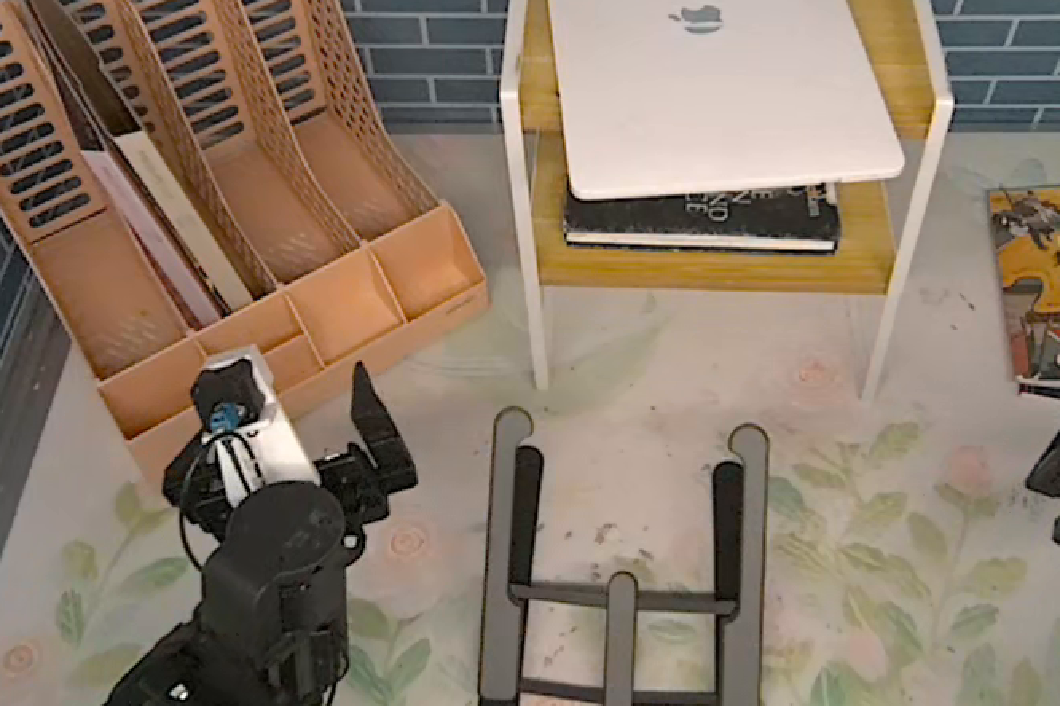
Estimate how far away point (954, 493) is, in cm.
96.9
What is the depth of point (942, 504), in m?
0.971
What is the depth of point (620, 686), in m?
0.845
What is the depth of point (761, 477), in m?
0.856
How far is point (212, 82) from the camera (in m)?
1.117
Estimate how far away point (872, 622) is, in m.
0.903
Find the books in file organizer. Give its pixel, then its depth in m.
(201, 290), 0.940 m
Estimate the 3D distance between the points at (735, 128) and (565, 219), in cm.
20.5
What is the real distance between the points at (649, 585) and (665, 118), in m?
0.381
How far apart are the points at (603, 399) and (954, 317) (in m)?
0.337
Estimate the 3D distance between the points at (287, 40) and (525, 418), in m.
0.488
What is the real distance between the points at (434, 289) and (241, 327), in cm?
17.7
